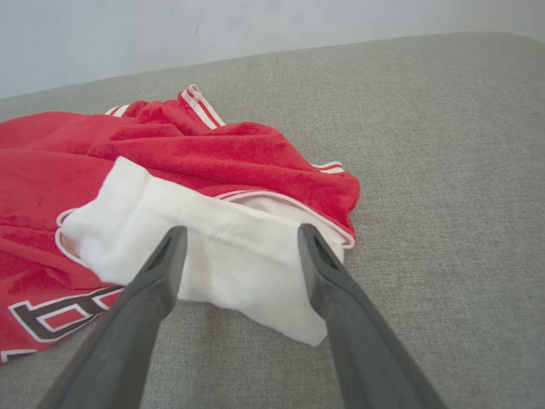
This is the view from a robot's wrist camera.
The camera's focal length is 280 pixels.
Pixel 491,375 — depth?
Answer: 4.7 in.
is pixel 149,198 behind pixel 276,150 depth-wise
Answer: Nope.
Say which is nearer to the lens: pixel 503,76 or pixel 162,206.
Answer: Pixel 162,206.
